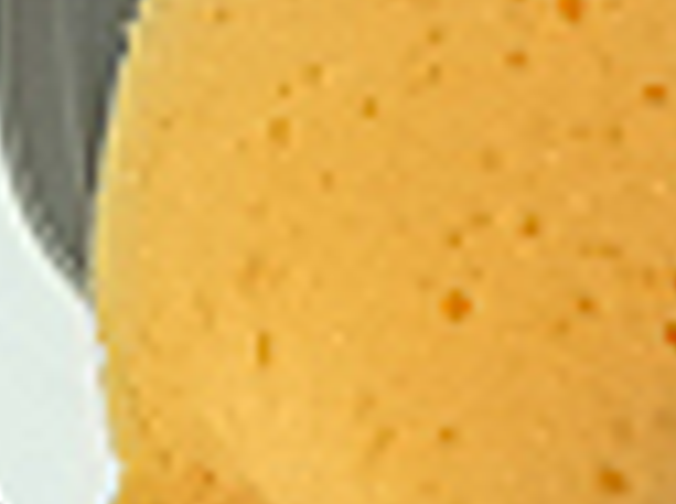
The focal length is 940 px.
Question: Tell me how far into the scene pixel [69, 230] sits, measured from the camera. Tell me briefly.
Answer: I'd estimate 30.2 cm.

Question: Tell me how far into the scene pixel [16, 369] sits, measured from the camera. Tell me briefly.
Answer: I'd estimate 29.6 cm.

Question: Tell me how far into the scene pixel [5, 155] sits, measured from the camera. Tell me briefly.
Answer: I'd estimate 31.6 cm.

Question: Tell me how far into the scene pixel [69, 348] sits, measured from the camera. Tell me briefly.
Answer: I'd estimate 27.8 cm.

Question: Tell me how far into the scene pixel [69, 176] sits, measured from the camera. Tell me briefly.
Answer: I'd estimate 31.9 cm.

